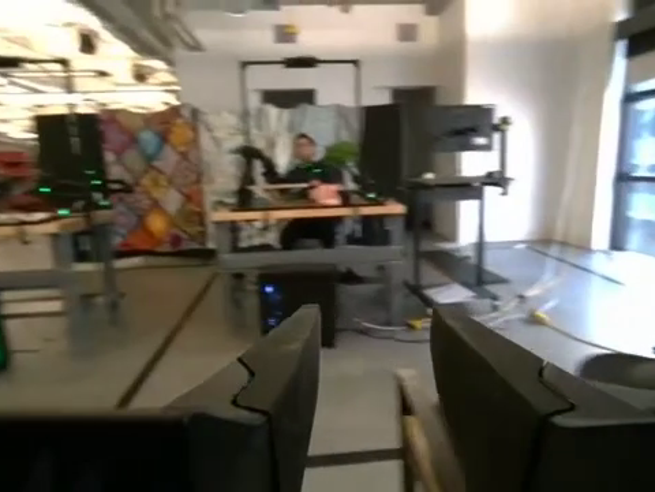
Query: Distance of pixel (15, 249) relative to pixel (629, 249) (centimetres)? Reply in plain English.
Result: Taking depth into account, pixel (629, 249) and pixel (15, 249) are 543 cm apart.
Query: Tell me how far into the scene pixel (450, 130) sits, measured from the camera. Measure in centimetres. Reply in plain English.
Result: Pixel (450, 130) is at a depth of 307 cm.
Query: Tell which is farther away: pixel (40, 325) or pixel (629, 249). Reply in plain English.
Result: Between pixel (40, 325) and pixel (629, 249), the more distant from the lens is pixel (629, 249).
Query: What depth would a depth sensor at the camera report for pixel (386, 276) (centimetres)? Reply in plain English.
Result: Pixel (386, 276) appears at a camera distance of 316 cm.
Query: Which is the closer of the two, pixel (38, 212) or pixel (142, 220)? Reply in plain English.
Result: Comparing pixel (38, 212) with pixel (142, 220), the nearer to the camera is pixel (38, 212).
Query: Would you say pixel (15, 249) sits under 100 cm away from the camera?
Result: no
